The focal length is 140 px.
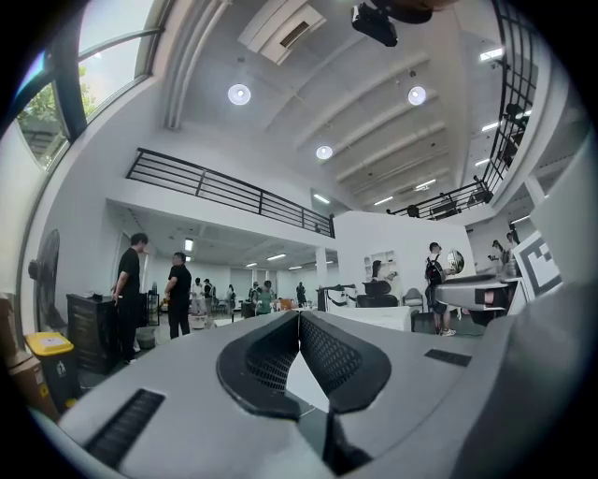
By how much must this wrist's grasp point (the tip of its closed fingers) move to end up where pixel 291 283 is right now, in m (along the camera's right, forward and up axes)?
(-0.517, 8.350, -2.593)

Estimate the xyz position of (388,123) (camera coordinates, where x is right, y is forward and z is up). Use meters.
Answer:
(3.480, 4.044, 4.554)

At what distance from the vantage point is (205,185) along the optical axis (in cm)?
284.7

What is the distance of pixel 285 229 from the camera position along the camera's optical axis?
3900mm

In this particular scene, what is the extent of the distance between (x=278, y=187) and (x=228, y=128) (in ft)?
8.34

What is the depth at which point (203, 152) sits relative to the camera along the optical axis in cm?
294.8

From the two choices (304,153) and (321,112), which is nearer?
(321,112)

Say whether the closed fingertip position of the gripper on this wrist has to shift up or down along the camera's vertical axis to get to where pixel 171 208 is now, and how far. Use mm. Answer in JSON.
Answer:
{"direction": "up", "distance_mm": 665}

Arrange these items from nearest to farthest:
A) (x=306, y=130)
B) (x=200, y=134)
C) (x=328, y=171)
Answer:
(x=200, y=134) < (x=306, y=130) < (x=328, y=171)

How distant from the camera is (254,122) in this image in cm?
384.0

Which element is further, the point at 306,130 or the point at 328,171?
the point at 328,171

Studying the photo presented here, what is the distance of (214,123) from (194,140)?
960mm

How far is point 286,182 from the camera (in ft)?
15.53

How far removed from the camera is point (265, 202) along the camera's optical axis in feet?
13.17

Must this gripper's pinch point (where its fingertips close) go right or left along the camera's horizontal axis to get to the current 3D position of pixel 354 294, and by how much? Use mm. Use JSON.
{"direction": "right", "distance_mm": 1721}

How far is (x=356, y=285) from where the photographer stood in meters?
4.32

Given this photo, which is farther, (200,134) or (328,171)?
(328,171)

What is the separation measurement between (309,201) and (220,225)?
11.582ft

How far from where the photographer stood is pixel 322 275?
441.0cm

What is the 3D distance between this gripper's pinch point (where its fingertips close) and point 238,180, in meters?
3.95

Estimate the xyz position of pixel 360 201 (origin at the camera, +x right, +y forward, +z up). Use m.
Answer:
(3.966, 8.618, 2.509)

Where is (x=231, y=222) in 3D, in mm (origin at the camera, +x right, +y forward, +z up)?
(-1497, 2918, 393)

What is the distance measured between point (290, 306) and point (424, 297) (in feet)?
17.15

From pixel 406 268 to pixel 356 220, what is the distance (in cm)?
234.4

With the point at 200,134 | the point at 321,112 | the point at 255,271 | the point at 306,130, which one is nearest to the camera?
the point at 200,134

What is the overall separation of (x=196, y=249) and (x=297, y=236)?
12.545ft

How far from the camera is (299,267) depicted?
27.355 feet
